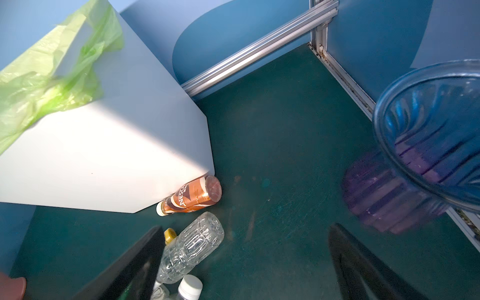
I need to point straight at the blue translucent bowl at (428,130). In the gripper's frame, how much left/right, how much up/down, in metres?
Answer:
You'd move 0.172m to the right and 0.024m up.
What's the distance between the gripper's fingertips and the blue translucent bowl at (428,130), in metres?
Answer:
I estimate 0.190m.
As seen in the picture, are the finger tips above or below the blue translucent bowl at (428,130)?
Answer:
The finger tips appear below the blue translucent bowl at (428,130) in the picture.
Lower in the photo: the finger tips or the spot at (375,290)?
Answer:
The spot at (375,290) is lower in the photo.
